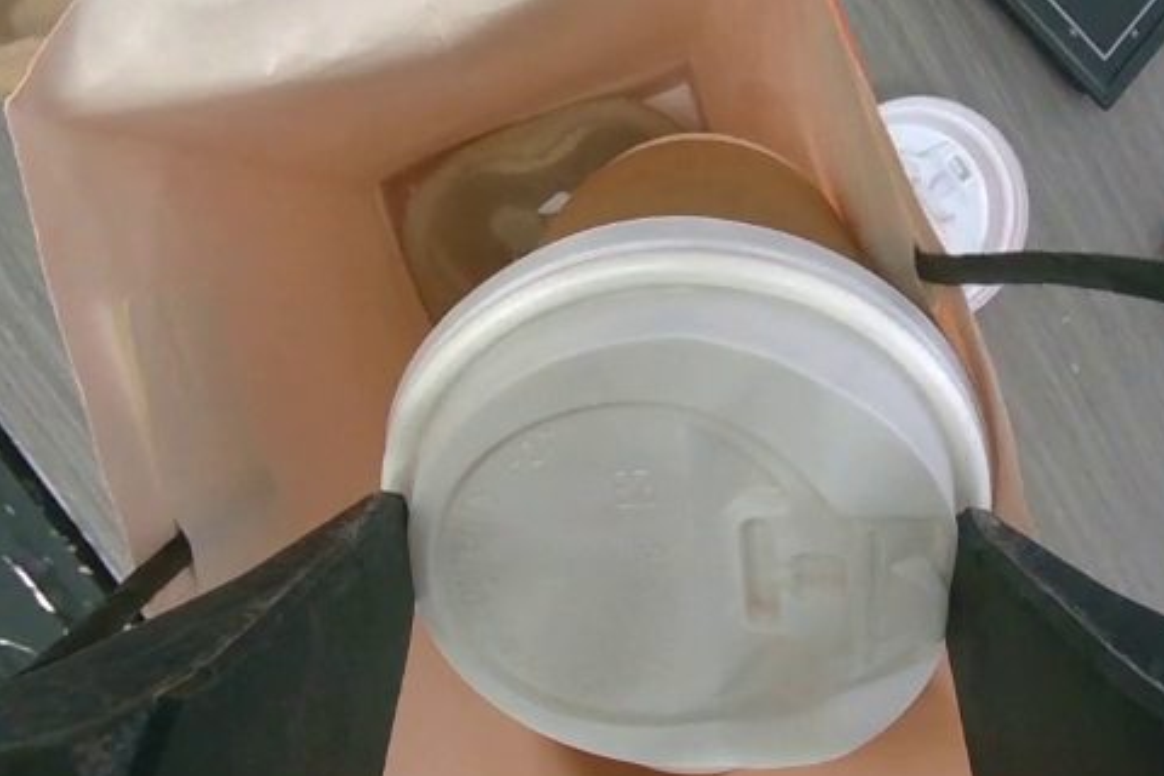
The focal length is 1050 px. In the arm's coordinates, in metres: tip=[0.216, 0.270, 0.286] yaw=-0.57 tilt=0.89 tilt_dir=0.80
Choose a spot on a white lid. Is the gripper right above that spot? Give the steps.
White lid: pixel (687, 466)
Spot straight below the gripper: (679, 523)
Gap right in the picture ~ -0.002 m
Gap up in the picture ~ 0.009 m
Picture right, in the arm's axes = (cos(yaw), sin(yaw)) = (cos(-0.57), sin(-0.57)) = (0.842, -0.540)
Picture up, in the arm's axes = (-sin(yaw), cos(yaw)) = (0.540, 0.842)
Move = gap right * picture right + gap up * picture up = -0.002 * (0.842, -0.540) + 0.009 * (0.540, 0.842) = (0.003, 0.009) m
New position = tip + move = (0.216, 0.270) + (0.003, 0.009) = (0.219, 0.279) m
Distance to move = sqrt(0.003**2 + 0.009**2) = 0.009 m
Lined up (within 0.02 m)? 0.009 < 0.02, so yes
